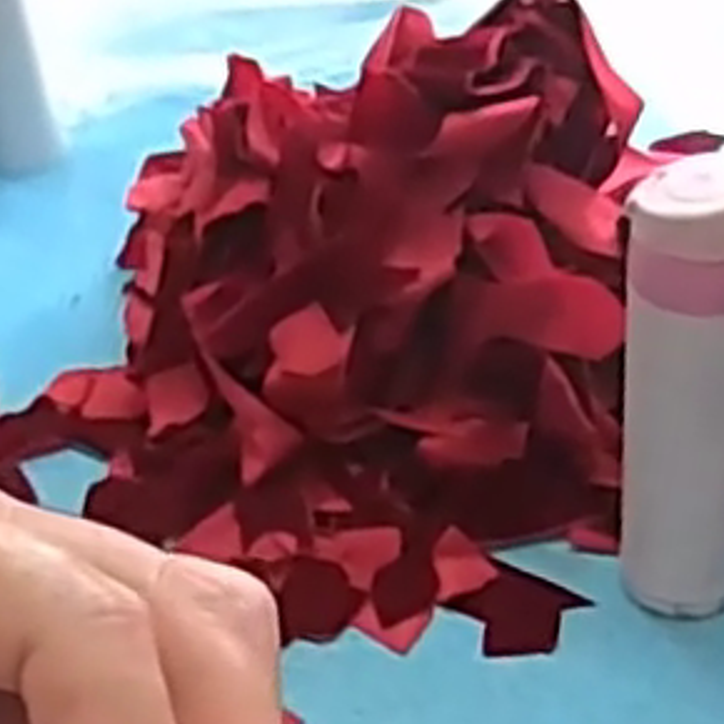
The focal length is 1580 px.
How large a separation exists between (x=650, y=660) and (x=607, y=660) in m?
0.019

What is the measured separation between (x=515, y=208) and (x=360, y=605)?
210 millimetres

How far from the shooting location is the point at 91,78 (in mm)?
1201

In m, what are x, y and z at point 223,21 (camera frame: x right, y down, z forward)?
(-0.108, -0.267, 1.249)

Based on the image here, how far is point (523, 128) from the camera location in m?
0.756

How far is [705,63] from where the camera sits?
115.9 centimetres

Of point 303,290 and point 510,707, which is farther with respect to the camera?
point 303,290

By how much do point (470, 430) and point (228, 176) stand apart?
0.662ft

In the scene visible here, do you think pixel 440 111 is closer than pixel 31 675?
No

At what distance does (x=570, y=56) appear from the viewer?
79.6 centimetres

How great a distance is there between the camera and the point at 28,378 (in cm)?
91.5

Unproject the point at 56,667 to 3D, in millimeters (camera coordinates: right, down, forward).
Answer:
(-40, 40, 210)

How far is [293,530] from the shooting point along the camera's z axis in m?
0.770

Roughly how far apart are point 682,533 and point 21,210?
1.883ft

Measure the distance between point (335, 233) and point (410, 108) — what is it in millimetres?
74

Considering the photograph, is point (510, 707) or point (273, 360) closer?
point (510, 707)

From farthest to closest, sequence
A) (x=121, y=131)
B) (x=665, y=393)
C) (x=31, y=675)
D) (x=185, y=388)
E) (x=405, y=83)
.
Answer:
(x=121, y=131)
(x=185, y=388)
(x=405, y=83)
(x=665, y=393)
(x=31, y=675)

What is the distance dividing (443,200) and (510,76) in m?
0.070

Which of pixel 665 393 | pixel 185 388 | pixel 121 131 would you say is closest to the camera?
pixel 665 393

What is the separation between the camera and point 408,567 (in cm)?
75.9

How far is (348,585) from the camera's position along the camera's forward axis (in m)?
0.750

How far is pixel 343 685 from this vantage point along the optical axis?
714mm

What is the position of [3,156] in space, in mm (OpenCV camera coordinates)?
(-248, -143, 1114)
